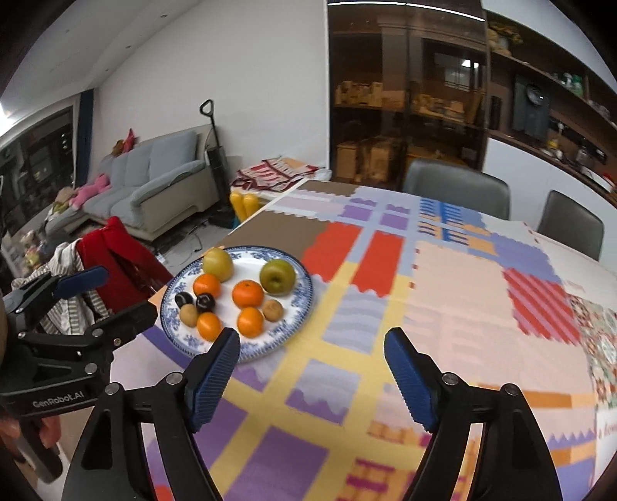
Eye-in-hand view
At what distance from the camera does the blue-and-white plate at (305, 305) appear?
293 mm
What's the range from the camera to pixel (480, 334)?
251 mm
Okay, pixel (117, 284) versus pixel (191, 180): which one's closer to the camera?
Pixel (117, 284)
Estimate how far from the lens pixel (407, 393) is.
81 mm
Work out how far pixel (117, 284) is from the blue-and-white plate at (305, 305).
444 mm
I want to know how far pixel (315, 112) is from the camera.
1391 mm
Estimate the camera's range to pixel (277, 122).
1532 mm
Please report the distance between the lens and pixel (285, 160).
1577 mm
